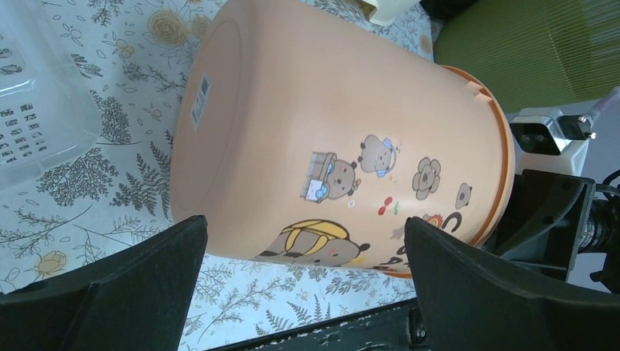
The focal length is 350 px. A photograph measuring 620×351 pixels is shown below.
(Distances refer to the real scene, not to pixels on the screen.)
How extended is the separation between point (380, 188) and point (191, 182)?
13.2 centimetres

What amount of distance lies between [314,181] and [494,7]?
23.21 inches

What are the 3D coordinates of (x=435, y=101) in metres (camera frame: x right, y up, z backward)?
(0.094, 0.056, -0.256)

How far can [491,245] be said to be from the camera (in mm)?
317

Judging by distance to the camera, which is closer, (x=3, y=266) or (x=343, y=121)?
(x=343, y=121)

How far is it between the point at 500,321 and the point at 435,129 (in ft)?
0.632

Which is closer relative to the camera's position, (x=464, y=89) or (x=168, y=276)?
(x=168, y=276)

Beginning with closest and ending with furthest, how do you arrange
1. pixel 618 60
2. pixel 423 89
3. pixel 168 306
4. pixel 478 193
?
pixel 168 306 < pixel 423 89 < pixel 478 193 < pixel 618 60

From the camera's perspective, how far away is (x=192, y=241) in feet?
0.431

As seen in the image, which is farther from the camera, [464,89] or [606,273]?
[606,273]

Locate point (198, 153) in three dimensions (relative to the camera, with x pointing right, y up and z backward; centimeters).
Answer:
(-7.8, 1.5, -24.1)

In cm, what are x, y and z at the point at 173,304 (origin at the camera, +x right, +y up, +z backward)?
(-4.5, -4.2, -11.2)

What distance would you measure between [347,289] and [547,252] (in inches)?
10.26

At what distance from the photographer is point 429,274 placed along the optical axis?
11.8cm

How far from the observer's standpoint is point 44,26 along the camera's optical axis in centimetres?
29.6

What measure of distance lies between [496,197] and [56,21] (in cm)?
41.6

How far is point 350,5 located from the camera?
54.5 cm

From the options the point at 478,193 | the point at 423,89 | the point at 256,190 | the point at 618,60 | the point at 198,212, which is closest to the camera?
the point at 256,190

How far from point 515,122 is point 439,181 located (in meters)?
0.137

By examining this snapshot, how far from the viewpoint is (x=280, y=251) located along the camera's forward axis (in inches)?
8.89

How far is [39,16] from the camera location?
295 millimetres

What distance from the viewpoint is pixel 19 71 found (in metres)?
0.202

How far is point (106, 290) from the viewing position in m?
0.076
